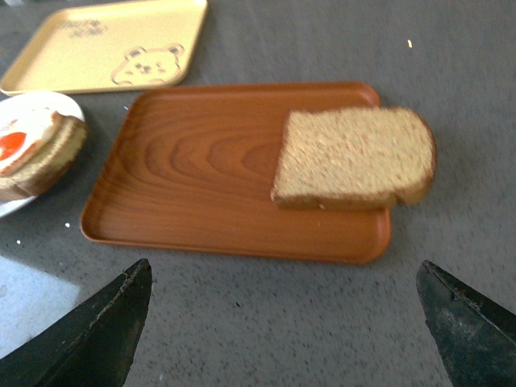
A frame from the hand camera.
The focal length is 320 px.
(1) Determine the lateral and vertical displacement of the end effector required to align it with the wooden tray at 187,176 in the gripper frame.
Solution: left: 8.7 centimetres; down: 8.8 centimetres
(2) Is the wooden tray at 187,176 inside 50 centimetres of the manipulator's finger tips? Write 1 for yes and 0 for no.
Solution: 1
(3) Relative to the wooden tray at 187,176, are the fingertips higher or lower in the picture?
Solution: lower
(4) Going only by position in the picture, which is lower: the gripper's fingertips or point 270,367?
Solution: point 270,367
